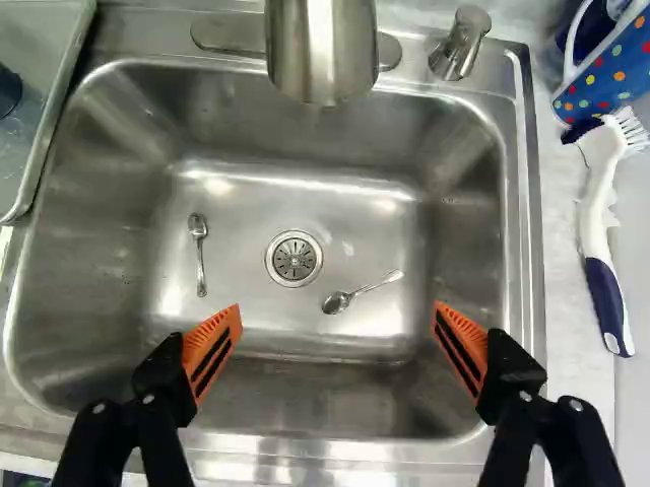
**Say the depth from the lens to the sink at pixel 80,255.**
31.5 cm

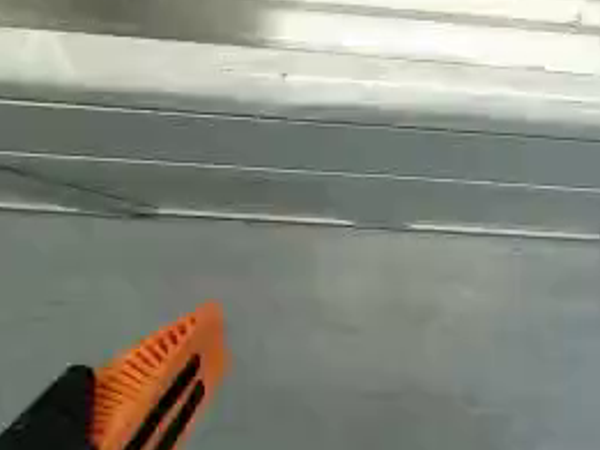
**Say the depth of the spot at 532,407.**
104.5 cm

